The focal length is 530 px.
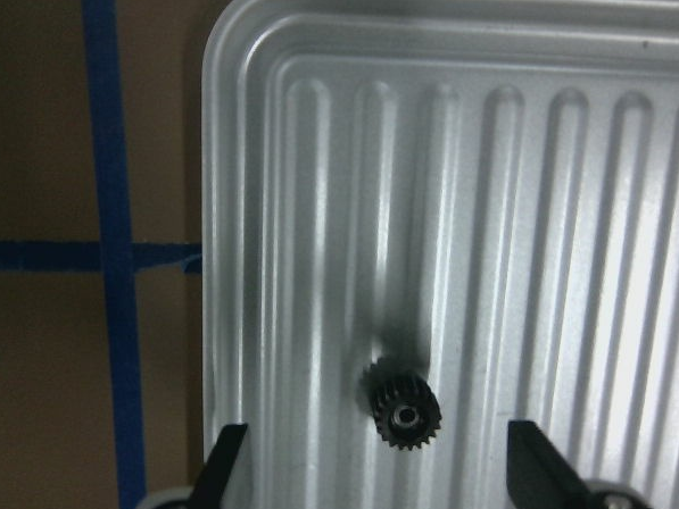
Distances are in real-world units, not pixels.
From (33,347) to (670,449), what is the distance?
8.78 inches

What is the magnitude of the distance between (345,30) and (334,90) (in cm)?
1.8

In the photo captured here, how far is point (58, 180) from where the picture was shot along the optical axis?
16.4cm

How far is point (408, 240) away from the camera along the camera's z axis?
0.555ft

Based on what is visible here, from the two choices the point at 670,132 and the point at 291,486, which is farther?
the point at 291,486

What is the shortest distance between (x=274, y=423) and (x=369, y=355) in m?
0.040

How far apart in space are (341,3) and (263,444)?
0.471 feet

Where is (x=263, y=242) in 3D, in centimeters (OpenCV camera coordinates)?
(-2.4, -0.4, 16.8)

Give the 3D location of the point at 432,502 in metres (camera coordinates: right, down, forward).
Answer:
(0.033, 0.088, 0.187)

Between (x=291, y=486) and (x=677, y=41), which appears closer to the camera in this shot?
(x=677, y=41)

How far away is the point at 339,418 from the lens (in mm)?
180

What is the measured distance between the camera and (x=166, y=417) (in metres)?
0.180

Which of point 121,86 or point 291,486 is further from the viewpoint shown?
point 291,486

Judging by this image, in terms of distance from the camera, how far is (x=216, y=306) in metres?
0.170

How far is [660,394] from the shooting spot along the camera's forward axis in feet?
0.596

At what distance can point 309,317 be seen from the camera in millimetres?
173

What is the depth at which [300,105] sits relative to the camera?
0.161 m

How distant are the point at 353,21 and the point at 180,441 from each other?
14.9 centimetres

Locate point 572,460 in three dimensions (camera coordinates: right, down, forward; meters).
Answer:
(0.082, 0.073, 0.186)

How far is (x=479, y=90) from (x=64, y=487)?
0.635 ft

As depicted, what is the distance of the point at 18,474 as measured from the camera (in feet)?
0.601
